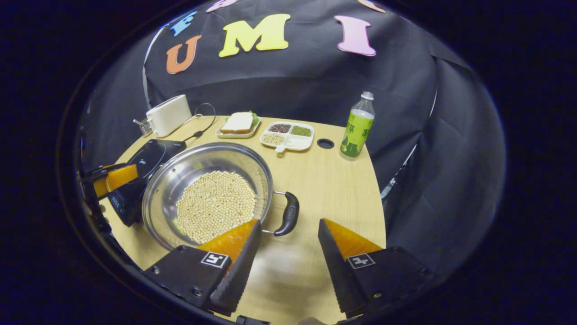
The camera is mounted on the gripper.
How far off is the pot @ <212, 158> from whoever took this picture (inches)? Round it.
13 in

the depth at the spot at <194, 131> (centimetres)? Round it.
51 cm

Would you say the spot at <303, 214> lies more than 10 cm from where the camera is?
Yes

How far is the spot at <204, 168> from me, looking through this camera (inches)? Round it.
13 in

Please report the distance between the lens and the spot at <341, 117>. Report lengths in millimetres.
634 mm

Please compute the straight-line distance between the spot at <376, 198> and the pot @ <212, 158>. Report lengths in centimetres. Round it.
42 cm

